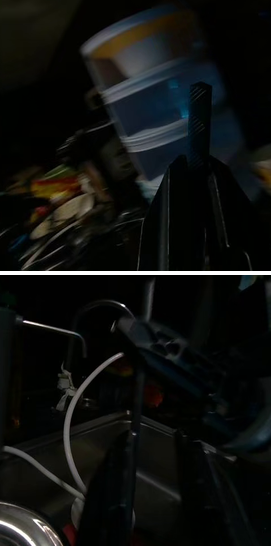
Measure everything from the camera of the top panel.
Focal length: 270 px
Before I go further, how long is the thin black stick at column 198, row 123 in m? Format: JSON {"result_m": 0.031}
